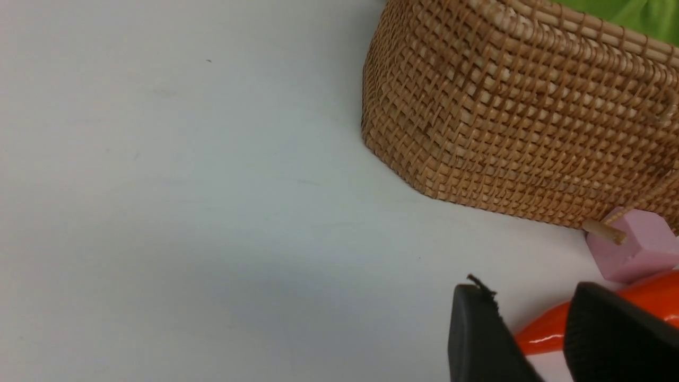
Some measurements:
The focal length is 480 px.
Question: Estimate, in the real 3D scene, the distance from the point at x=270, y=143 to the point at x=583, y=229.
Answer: 222 mm

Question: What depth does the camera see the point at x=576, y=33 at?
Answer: 238 mm

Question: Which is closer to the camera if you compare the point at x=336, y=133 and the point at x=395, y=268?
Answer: the point at x=395, y=268

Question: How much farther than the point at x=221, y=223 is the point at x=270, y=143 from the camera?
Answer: 54 mm

